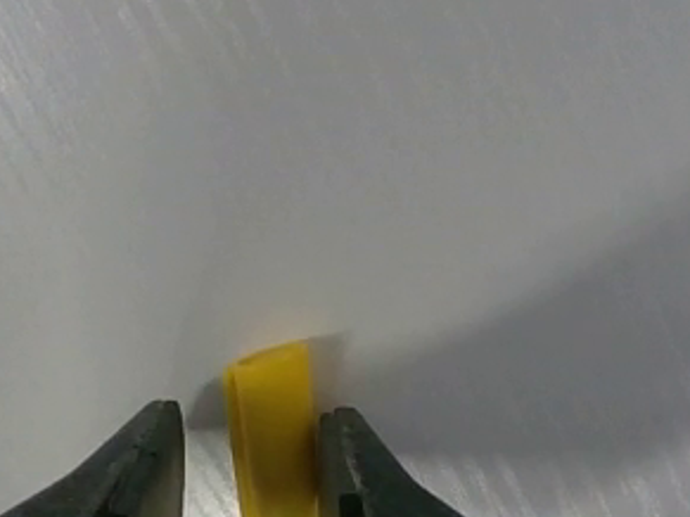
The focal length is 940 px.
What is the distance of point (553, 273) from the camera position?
5.51 inches

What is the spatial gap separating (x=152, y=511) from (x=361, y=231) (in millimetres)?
52

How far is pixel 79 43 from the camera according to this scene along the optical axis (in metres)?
0.139

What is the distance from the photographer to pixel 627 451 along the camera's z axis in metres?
0.146

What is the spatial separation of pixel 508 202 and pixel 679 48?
0.031 m

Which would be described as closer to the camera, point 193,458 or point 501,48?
point 501,48

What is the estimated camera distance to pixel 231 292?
0.146m

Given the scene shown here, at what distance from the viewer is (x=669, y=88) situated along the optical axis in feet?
0.434

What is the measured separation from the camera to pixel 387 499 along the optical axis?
0.329 feet

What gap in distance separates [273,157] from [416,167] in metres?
0.021

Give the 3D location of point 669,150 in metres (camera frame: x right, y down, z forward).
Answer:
(0.045, -0.015, 0.134)

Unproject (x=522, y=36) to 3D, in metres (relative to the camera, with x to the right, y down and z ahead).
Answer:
(0.024, -0.031, 0.133)

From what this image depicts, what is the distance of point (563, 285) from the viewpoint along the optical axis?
5.53 inches

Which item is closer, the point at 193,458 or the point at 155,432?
the point at 155,432

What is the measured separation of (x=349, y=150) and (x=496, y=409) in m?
0.046

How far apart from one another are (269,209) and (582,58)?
0.050 meters

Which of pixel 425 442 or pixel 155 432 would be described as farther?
pixel 425 442

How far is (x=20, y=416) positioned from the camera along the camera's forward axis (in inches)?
6.11

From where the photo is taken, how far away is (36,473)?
0.158m

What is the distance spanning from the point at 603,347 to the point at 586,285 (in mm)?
10

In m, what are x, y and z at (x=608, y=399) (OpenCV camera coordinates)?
(0.040, 0.022, 0.144)
